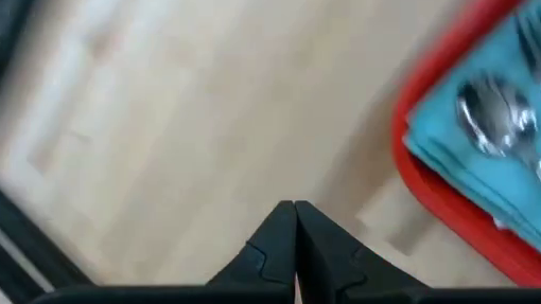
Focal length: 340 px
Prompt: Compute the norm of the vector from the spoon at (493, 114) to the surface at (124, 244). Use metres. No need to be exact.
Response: About 0.32 metres.

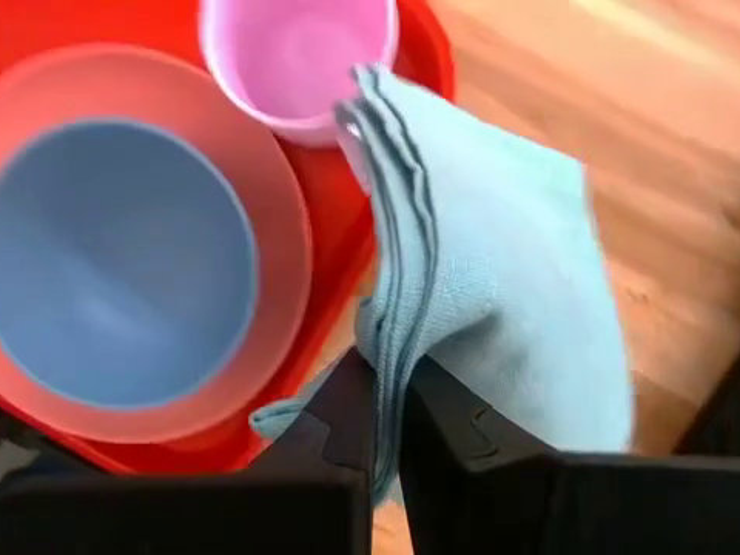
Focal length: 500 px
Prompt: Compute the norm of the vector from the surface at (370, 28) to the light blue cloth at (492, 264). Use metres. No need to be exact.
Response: About 0.23 metres.

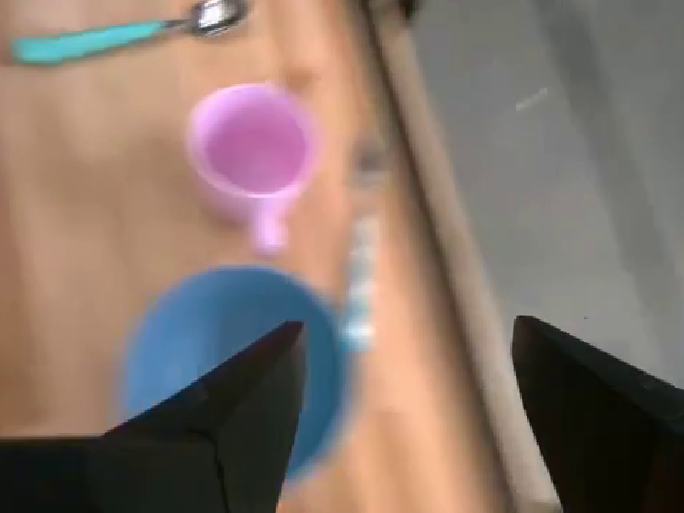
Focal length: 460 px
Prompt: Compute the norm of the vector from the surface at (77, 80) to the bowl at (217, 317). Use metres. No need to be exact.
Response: About 0.23 metres.

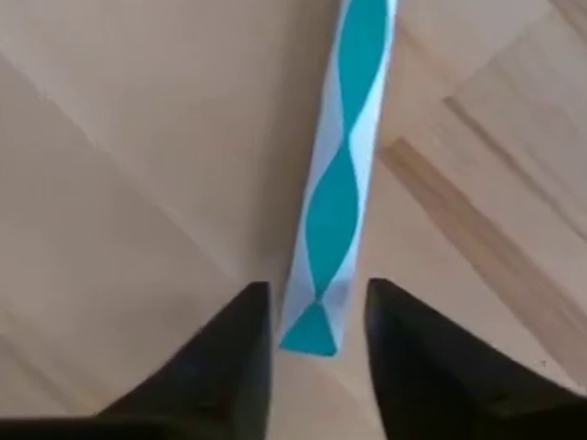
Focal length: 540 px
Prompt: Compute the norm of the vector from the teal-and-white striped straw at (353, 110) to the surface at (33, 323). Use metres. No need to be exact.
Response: About 0.10 metres.

